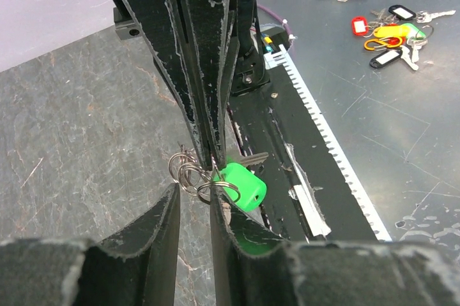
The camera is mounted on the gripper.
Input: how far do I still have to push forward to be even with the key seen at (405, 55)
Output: 11.7 in.
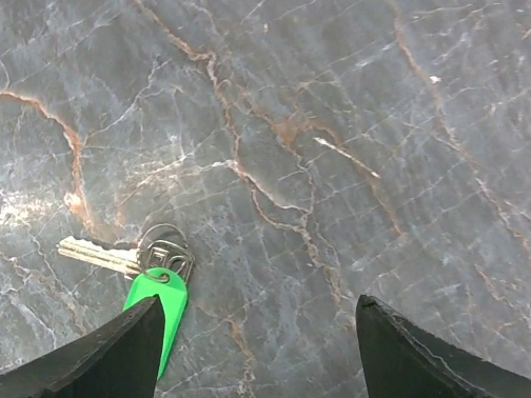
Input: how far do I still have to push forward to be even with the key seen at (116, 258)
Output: 1.2 in.
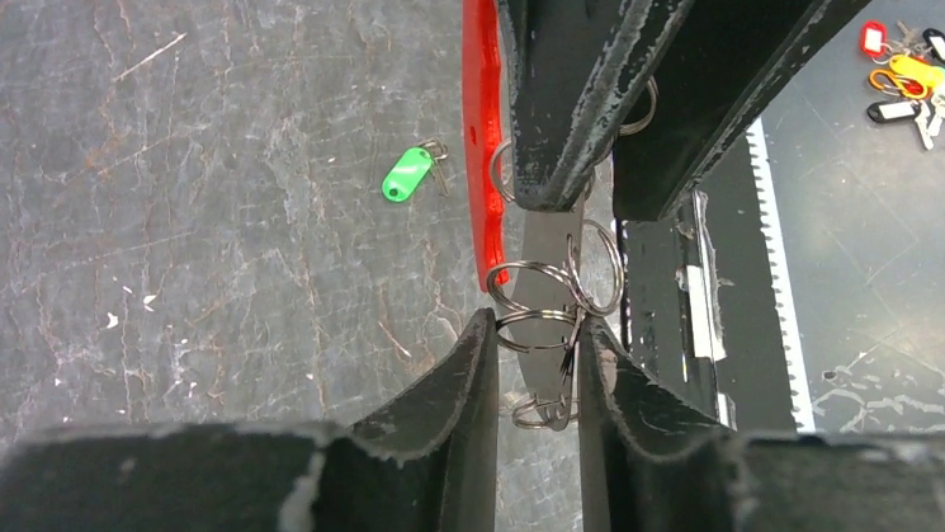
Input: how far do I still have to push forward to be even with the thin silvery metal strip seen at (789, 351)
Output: 4.5 in.
